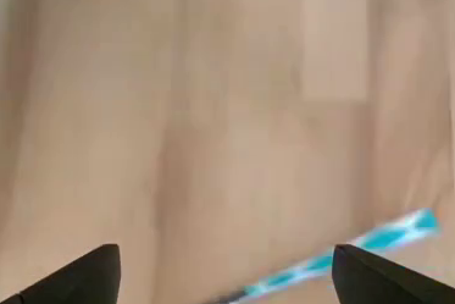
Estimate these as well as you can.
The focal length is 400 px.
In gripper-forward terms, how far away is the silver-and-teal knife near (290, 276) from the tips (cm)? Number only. 11.4
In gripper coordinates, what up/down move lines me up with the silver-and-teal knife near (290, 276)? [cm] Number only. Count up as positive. -7.3
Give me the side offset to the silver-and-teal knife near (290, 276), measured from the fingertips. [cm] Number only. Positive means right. 4.9
